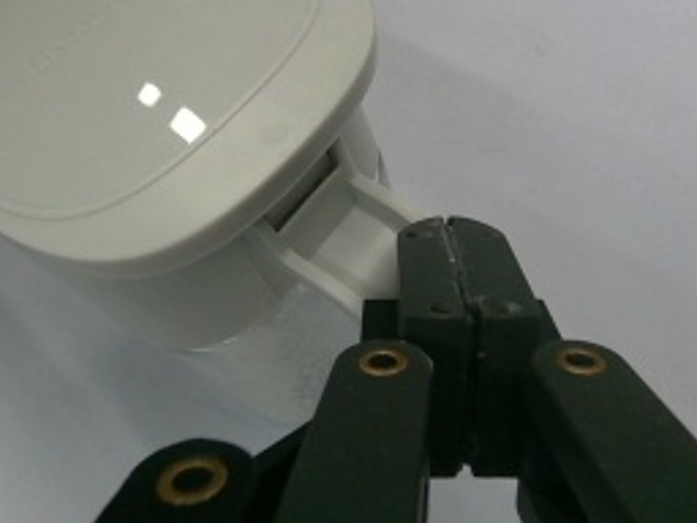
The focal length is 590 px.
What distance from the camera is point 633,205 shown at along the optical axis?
0.624ft

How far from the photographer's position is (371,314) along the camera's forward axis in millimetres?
89

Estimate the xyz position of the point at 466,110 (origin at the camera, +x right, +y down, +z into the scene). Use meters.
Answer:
(0.048, -0.060, 0.231)

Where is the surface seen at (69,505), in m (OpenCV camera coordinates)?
(-0.086, 0.075, 0.194)

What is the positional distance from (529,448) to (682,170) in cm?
15.8

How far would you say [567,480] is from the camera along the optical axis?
62 millimetres

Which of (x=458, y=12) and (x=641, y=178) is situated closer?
(x=641, y=178)

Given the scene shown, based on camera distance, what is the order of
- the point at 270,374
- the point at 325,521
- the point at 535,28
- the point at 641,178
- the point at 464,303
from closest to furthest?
1. the point at 325,521
2. the point at 464,303
3. the point at 270,374
4. the point at 641,178
5. the point at 535,28

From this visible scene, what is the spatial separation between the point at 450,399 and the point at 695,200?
0.493 feet

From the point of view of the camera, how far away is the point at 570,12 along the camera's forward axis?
24.4cm

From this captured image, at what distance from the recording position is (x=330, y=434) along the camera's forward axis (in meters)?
0.061

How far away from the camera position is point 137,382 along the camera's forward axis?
0.687 ft

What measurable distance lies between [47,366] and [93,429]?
35 mm

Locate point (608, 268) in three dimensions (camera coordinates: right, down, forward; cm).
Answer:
(8.3, 0.2, 18.2)

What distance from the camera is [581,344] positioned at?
75 mm

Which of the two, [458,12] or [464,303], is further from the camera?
[458,12]

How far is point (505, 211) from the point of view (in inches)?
7.99

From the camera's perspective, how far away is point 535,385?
0.231 feet

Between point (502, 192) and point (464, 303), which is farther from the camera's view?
point (502, 192)

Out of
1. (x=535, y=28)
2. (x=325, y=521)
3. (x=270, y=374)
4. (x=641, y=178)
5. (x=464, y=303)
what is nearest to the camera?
(x=325, y=521)

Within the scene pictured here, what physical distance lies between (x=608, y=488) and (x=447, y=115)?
0.647ft

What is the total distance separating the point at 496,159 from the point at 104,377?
0.523ft

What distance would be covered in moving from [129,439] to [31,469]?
0.034 meters
